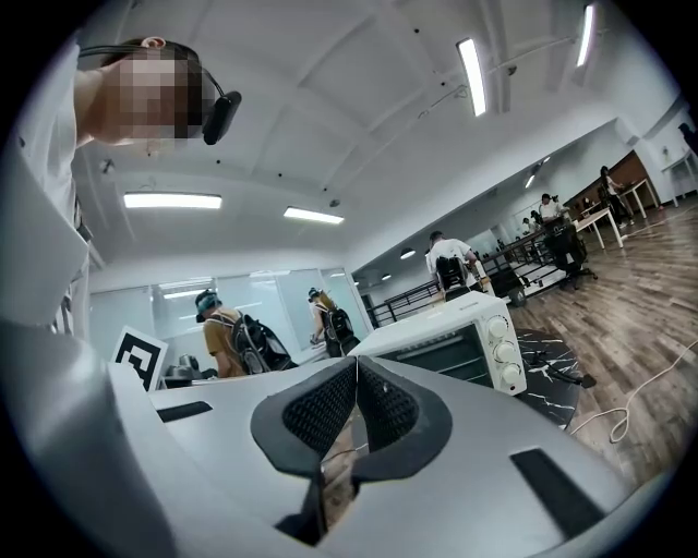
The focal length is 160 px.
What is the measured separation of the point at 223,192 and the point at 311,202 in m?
1.804

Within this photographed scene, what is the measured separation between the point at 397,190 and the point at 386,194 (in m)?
0.284

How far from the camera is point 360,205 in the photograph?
4012 millimetres

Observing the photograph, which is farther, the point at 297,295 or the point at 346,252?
the point at 346,252

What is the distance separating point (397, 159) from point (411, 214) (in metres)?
1.233

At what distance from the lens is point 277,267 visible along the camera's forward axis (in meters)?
3.360

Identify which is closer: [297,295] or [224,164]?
[224,164]

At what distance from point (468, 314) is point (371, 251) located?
13.092 feet

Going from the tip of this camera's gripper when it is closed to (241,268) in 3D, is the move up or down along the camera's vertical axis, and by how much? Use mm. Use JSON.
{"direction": "up", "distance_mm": 264}

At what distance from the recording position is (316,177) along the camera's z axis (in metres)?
2.977

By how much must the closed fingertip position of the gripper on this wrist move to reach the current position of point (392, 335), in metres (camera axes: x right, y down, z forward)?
(0.113, 0.108, 0.351)

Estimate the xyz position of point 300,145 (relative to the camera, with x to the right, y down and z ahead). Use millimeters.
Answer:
(-903, -2205, 2206)

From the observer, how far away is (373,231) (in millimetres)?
4066

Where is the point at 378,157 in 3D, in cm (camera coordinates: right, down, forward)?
(48.5, -252.0, 294.2)

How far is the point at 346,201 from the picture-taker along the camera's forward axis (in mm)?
3848

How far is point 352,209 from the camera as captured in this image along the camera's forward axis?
408.9 centimetres

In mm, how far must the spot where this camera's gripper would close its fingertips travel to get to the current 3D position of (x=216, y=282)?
3433

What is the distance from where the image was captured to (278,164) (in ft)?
7.708

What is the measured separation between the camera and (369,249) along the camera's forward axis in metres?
4.258

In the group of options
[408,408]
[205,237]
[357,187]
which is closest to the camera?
[408,408]

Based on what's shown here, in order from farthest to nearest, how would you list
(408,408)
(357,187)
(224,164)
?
(357,187)
(224,164)
(408,408)

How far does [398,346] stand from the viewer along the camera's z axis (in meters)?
0.379

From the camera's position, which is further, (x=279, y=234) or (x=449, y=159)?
(x=279, y=234)

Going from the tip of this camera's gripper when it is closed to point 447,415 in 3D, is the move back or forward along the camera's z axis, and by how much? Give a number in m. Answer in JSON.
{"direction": "back", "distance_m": 0.059}

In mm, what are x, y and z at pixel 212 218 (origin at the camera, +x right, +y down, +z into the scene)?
(-2739, -1167, 2473)

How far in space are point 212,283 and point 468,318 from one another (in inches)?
138.07

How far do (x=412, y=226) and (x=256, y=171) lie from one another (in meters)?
3.249
